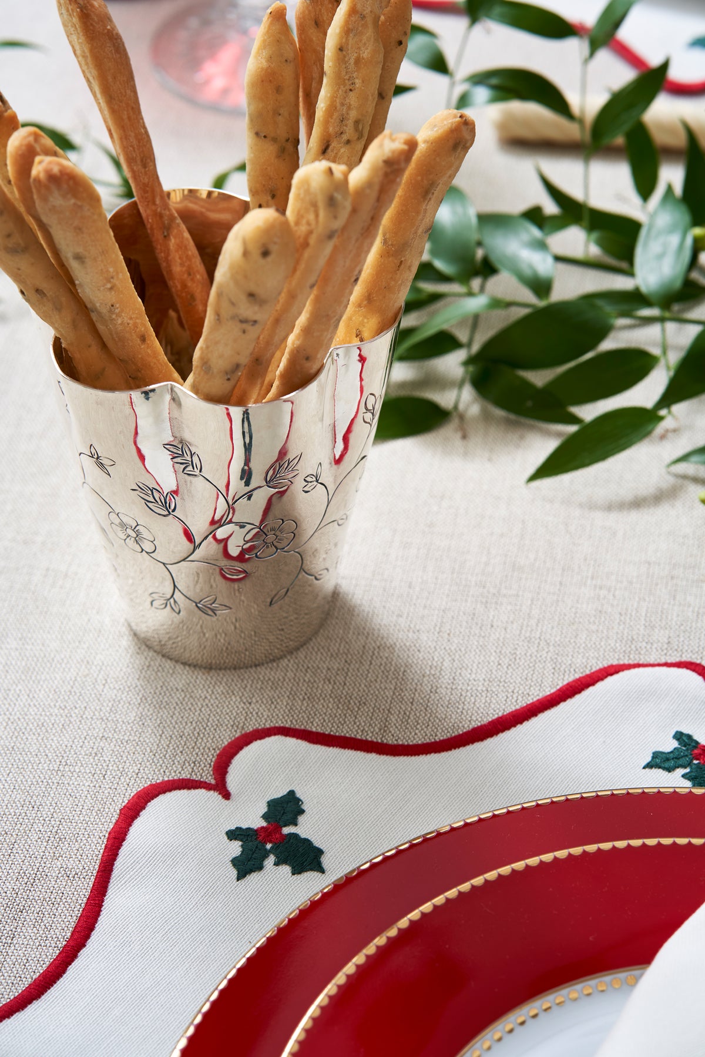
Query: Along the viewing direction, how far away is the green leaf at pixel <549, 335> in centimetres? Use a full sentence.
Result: From the lens, the green leaf at pixel <549, 335> is about 50.1cm away.
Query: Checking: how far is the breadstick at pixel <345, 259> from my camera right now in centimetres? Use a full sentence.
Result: The depth at the breadstick at pixel <345, 259> is 32.4cm.
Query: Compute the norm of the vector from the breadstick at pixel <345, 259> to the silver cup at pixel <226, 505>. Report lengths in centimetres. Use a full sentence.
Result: From the breadstick at pixel <345, 259> to the silver cup at pixel <226, 505> it is 7.8cm.
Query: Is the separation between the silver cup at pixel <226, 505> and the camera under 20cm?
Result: no
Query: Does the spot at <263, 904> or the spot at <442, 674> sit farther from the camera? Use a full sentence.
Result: Depth comparison of the spot at <263, 904> and the spot at <442, 674>: the farther is the spot at <442, 674>.
